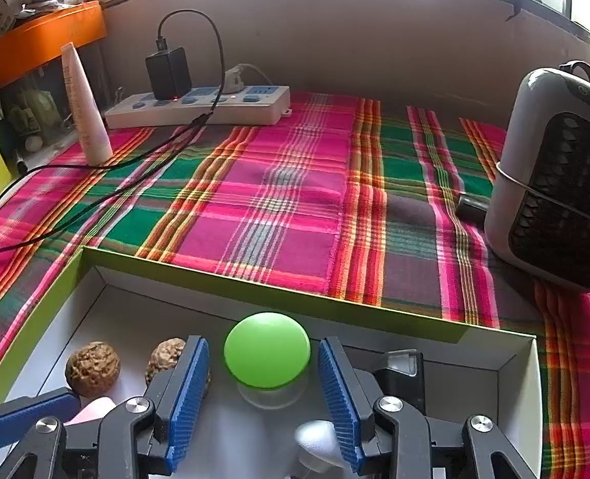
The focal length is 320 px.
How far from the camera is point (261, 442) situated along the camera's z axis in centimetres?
11.1

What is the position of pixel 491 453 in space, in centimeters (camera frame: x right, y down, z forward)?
(5.1, 5.0, 5.3)

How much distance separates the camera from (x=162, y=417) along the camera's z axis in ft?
0.22

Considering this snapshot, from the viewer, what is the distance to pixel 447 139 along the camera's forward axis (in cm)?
31.4

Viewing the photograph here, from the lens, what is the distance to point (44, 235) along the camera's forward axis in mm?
206

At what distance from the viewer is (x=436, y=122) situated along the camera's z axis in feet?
1.14

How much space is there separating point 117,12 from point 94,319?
1.776 feet

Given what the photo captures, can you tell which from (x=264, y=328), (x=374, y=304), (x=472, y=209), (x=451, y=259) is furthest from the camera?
(x=472, y=209)

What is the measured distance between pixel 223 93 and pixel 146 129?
0.11m

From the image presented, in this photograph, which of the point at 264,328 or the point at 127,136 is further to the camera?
the point at 127,136

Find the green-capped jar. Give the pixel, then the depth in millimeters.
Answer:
(266,350), 112 millimeters

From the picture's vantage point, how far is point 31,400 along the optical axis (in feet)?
0.28

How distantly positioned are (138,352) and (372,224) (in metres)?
0.16

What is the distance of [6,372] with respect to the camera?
3.73 inches

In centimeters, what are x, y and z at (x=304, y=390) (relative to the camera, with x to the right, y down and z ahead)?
(0.5, 6.6, 12.7)

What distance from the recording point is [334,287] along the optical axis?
171mm

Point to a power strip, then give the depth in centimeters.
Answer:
(201, 109), 33.1 centimeters

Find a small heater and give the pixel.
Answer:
[570,178]

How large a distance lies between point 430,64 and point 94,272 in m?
0.47

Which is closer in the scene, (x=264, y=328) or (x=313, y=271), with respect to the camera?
(x=264, y=328)
